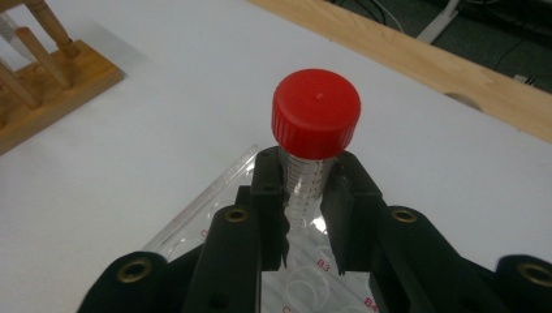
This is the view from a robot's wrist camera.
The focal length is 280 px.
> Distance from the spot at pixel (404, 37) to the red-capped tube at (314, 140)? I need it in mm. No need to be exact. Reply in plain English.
Approximately 366 millimeters.
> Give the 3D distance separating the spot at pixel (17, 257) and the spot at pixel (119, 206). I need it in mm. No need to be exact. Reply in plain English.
About 68 millimeters.
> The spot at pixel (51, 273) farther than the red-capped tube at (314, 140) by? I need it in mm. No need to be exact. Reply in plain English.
Just about 127 millimeters.
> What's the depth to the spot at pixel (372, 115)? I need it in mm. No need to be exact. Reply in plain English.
The depth is 261 millimeters.
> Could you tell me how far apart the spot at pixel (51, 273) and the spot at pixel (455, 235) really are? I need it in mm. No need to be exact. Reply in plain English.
Straight line: 277 millimeters.
